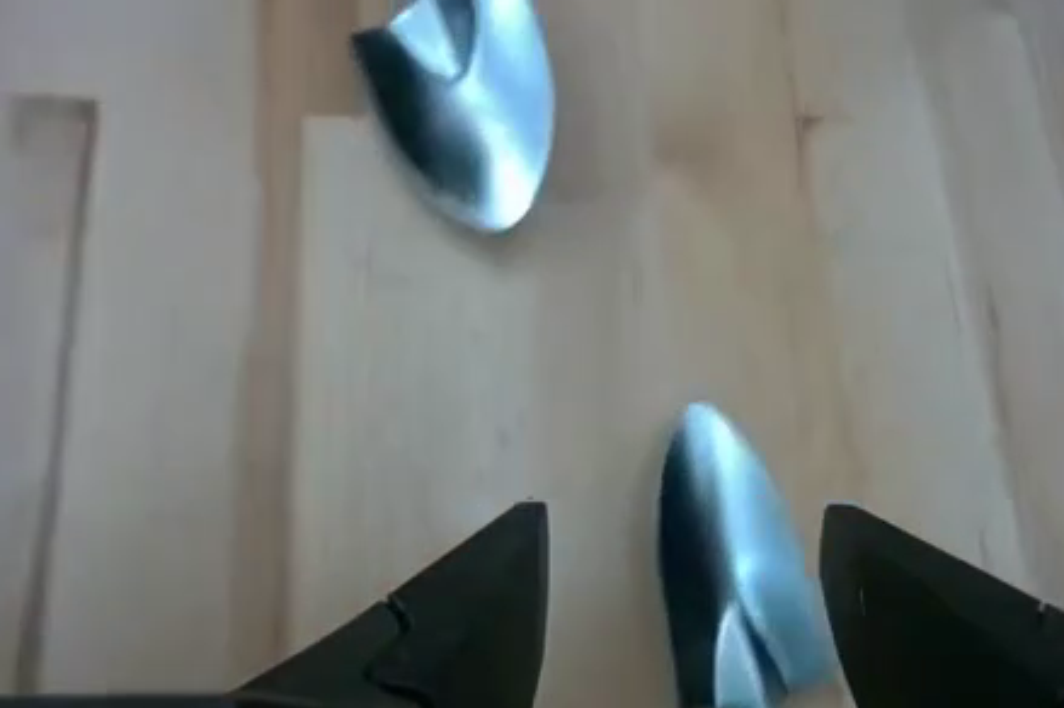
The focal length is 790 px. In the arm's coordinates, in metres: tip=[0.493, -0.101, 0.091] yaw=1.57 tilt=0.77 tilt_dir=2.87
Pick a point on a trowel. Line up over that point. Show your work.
Trowel: pixel (456, 66)
Where the gripper would land: (586, 603)
Error right in the image ~ -0.039 m
Error up in the image ~ 0.122 m
Image right, in the arm's axes = (cos(yaw), sin(yaw)) = (cos(1.57), sin(1.57)) = (0.001, 1.000)
Image up, in the arm's axes = (-sin(yaw), cos(yaw)) = (-1.000, 0.001)
Move = error right * image right + error up * image up = -0.039 * (0.001, 1.000) + 0.122 * (-1.000, 0.001) = (-0.122, -0.039) m
Goal = tip + move = (0.493, -0.101) + (-0.122, -0.039) = (0.371, -0.140) m
Distance to move = sqrt((-0.122)**2 + (-0.039)**2) = 0.128 m
Lined up to begin with (within 0.02 m)? 0.128 >= 0.02, so no
